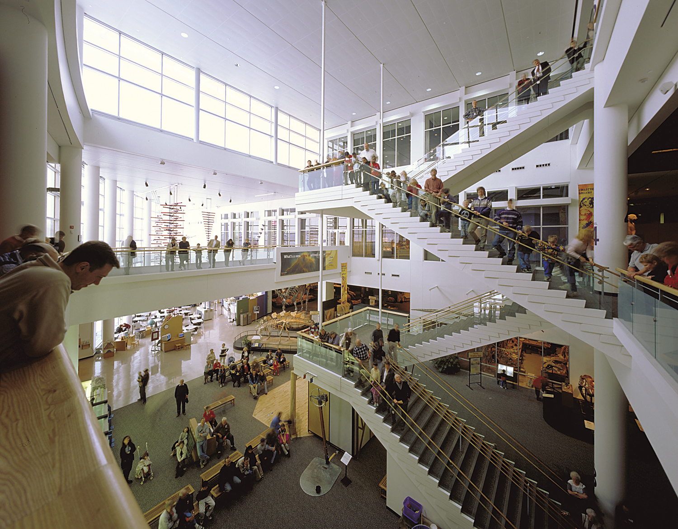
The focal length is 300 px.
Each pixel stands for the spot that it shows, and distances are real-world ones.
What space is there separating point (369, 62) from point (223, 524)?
1703 centimetres

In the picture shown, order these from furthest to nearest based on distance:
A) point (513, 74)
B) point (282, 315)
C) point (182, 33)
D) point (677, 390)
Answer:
point (282, 315) > point (513, 74) > point (182, 33) > point (677, 390)

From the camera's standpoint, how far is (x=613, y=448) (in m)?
6.37

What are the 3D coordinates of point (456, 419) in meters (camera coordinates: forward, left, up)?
(7.92, -3.16, -4.15)

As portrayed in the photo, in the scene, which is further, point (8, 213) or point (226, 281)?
point (226, 281)

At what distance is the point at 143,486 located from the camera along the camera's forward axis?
294 inches

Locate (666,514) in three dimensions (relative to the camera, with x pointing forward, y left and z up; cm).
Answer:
(669, -741, -567)

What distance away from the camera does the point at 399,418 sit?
23.7ft

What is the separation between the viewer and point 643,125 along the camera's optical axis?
17.4 feet

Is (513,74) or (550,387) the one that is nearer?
(550,387)

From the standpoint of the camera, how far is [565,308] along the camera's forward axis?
19.7ft

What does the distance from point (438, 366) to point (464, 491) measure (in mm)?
8178

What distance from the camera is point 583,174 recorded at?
11844 millimetres

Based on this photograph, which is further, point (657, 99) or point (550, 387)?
point (550, 387)

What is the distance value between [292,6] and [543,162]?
11.8m

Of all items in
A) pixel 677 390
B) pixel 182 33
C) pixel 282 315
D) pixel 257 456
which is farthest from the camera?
pixel 282 315

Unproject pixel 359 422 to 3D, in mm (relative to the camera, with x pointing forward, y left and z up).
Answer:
(9148, -637, -4905)

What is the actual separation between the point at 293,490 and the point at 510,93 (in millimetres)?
12725

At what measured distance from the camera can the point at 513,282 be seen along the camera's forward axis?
21.8 feet

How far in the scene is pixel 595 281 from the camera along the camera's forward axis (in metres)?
5.66

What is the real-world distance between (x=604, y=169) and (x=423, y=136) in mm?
12908

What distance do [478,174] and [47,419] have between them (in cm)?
1240

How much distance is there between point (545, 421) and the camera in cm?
1035
